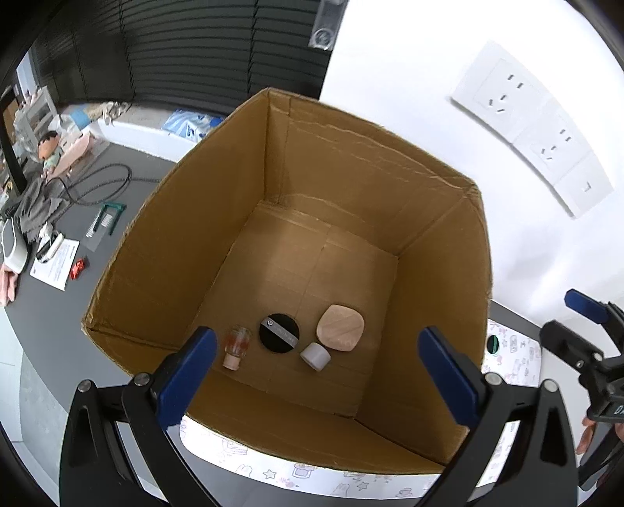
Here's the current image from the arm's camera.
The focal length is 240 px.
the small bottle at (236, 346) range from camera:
11 inches
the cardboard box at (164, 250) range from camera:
7 inches
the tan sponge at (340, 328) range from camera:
13 inches
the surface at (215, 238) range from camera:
11 inches
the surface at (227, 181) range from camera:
10 inches
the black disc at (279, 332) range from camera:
12 inches
